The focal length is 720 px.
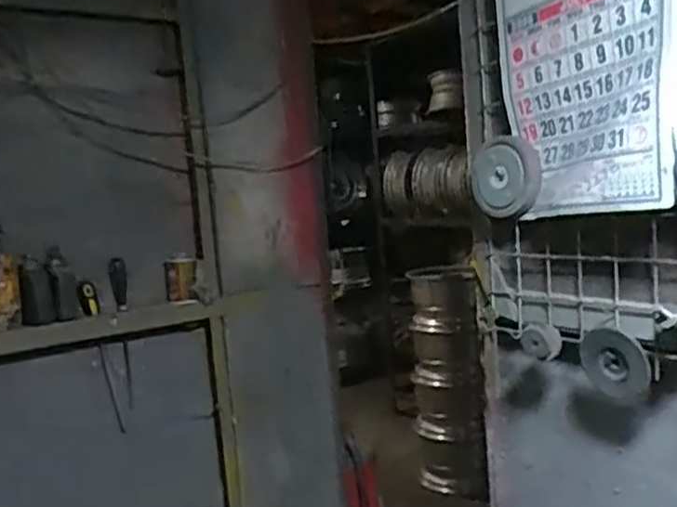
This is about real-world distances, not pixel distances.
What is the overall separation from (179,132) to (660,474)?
95.4cm

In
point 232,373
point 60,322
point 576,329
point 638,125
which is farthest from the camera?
point 232,373

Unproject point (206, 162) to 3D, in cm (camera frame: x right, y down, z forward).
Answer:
(-24.0, -16.6, 133.3)

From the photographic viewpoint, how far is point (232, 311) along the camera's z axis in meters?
1.39

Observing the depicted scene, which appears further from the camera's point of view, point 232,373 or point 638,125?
point 232,373

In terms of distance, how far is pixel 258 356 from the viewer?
4.736 ft

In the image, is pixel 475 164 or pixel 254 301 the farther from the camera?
pixel 254 301

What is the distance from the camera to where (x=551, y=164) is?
0.91 m

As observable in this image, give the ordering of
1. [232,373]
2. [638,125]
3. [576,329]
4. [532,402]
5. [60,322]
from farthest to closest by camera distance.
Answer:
[232,373] > [60,322] > [532,402] > [576,329] > [638,125]

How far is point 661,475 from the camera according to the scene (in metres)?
0.88

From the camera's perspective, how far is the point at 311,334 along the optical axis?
148.7 centimetres

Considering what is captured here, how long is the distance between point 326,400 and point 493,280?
59.4 cm

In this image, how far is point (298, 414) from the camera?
1477mm

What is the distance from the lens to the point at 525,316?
3.269ft

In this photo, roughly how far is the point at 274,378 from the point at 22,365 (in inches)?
18.31

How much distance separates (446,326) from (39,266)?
6.305 feet

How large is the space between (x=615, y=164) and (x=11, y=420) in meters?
1.04

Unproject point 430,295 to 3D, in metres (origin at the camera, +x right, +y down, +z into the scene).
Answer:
(0.358, 0.165, 2.797)

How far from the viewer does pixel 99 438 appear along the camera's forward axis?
1.32m

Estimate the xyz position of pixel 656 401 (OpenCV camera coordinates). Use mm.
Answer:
(395, 184, 877)

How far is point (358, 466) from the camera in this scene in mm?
1475

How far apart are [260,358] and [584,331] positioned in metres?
0.73

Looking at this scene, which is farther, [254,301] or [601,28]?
[254,301]
